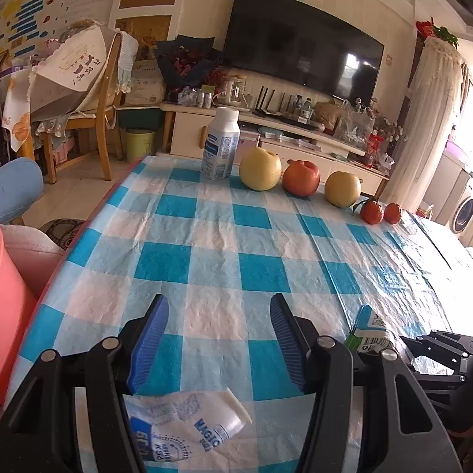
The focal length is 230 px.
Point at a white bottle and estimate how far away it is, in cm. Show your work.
Location: (220, 146)
Endpoints: (204, 140), (237, 146)
Apparent size = sqrt((237 - 204)^2 + (146 - 140)^2) = 34 px
True size: about 5.9 cm
Distance from the camera = focal length * true size / apparent size = 230 * 5.9 / 34 = 39.9 cm
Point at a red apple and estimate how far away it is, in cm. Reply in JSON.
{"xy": [300, 178], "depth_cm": 39.3}
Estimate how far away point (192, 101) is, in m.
1.12
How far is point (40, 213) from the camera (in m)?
0.91
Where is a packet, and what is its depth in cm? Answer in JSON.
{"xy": [370, 329], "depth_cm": 16.7}
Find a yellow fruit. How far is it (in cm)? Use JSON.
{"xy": [260, 168], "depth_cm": 36.8}
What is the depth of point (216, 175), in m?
0.41
